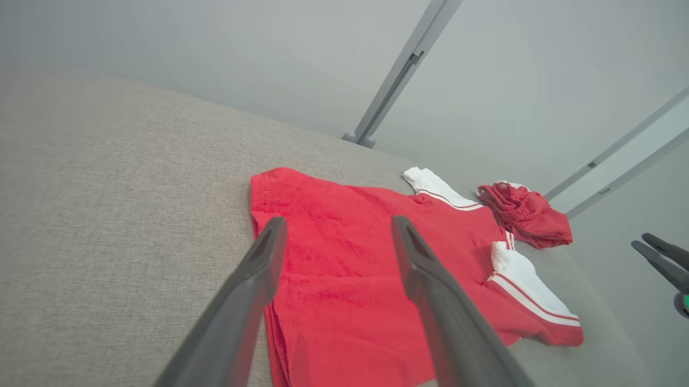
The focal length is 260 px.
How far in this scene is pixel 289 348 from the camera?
186mm

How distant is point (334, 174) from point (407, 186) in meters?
0.138

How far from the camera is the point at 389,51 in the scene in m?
0.621

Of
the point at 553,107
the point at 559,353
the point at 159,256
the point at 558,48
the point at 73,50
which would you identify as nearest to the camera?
the point at 159,256

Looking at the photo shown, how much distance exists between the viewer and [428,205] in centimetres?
39.4

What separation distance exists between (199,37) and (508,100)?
32.91 inches

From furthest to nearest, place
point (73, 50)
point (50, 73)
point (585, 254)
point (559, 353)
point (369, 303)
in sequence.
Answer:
point (585, 254) → point (73, 50) → point (559, 353) → point (50, 73) → point (369, 303)

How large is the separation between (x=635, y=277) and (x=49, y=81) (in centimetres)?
146.5

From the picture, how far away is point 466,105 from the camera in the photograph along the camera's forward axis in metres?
0.787

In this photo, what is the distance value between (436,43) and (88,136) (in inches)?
26.66

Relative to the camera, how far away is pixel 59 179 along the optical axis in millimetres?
200

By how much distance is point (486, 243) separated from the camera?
400 millimetres

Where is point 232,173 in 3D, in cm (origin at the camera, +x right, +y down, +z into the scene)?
(-11.7, -1.5, 28.1)

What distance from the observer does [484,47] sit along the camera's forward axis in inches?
25.97

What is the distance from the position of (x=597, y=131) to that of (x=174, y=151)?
1.363 metres

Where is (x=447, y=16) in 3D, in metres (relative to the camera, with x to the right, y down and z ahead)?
(0.233, -0.388, 0.589)

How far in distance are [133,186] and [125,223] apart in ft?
0.127

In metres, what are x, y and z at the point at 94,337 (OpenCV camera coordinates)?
(-0.147, 0.088, 0.149)

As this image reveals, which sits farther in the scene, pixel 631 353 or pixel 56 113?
pixel 631 353

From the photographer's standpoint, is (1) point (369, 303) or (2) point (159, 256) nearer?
(2) point (159, 256)

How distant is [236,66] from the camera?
576 mm

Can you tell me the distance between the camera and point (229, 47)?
544mm

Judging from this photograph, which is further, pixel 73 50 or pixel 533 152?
pixel 533 152
